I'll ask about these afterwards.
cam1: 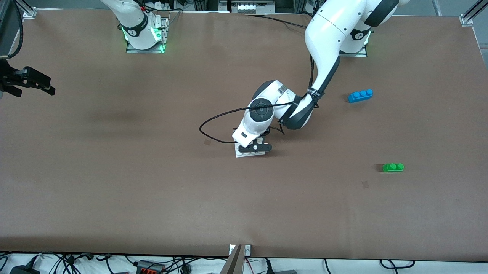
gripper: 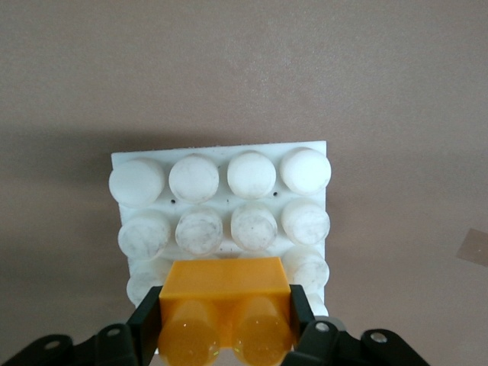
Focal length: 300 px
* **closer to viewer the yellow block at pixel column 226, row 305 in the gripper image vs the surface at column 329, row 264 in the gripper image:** the yellow block at pixel column 226, row 305 in the gripper image
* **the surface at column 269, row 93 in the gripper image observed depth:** 17.6 cm
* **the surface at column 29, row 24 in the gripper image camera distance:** 15.7 cm
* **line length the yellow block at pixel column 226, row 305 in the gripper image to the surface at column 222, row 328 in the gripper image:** 1.1 cm
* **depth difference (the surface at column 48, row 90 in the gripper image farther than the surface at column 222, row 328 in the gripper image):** 3.0 cm
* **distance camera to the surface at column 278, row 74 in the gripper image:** 17.4 cm
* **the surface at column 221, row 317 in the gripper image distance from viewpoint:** 13.5 cm
